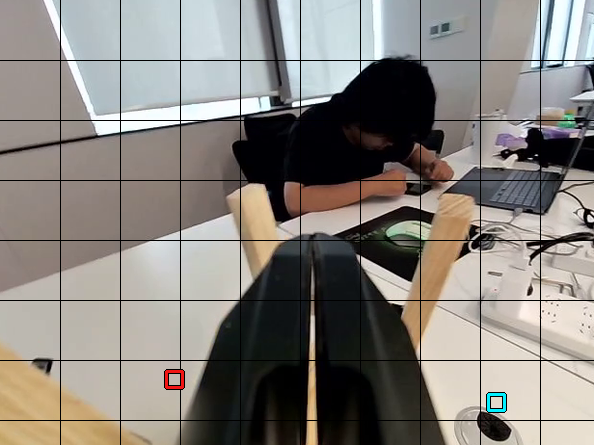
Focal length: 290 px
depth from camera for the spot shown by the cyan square Roughly 28.0 centimeters
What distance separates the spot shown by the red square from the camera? Roughly 36.5 centimeters
